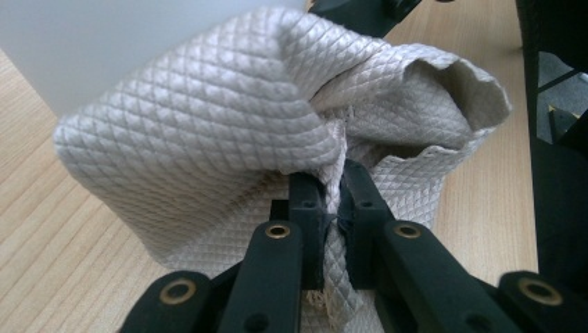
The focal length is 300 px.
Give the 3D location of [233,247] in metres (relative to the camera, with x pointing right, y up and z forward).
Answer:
(-0.021, -0.029, 0.106)

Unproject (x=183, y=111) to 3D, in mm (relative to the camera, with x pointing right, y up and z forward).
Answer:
(-25, 12, 67)

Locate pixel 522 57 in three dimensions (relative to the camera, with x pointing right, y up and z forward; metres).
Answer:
(0.198, 0.095, 0.260)

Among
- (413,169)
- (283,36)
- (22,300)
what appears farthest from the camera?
(22,300)

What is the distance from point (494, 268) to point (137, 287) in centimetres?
17.0

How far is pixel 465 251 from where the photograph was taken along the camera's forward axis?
15.4 centimetres

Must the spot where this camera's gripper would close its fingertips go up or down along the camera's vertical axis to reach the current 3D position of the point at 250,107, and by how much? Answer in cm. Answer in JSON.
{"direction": "up", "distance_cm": 2.2}

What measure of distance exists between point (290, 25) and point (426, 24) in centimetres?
25.3

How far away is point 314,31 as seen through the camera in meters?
0.07

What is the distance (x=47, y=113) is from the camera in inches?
6.58

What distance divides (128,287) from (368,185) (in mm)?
111

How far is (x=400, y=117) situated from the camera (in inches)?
3.61

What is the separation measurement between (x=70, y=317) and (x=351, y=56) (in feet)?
0.47

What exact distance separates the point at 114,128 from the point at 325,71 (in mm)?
52

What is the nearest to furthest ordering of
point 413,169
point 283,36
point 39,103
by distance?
point 283,36, point 413,169, point 39,103

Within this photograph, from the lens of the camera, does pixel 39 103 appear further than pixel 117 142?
Yes

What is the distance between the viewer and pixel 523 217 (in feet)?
0.55

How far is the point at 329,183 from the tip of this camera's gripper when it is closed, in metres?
0.02

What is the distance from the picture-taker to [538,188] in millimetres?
201

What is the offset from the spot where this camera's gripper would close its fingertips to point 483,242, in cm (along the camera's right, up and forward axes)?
(9.0, -3.2, 4.5)

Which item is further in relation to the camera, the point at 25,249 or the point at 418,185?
the point at 25,249

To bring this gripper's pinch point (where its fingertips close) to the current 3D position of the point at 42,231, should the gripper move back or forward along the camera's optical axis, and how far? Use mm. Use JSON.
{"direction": "forward", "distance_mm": 21}

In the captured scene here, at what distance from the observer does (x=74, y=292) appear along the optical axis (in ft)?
0.41

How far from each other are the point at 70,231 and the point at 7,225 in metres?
0.03

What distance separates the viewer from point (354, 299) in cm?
7.8

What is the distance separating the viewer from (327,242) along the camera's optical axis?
8.1 centimetres

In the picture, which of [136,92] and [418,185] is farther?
[418,185]
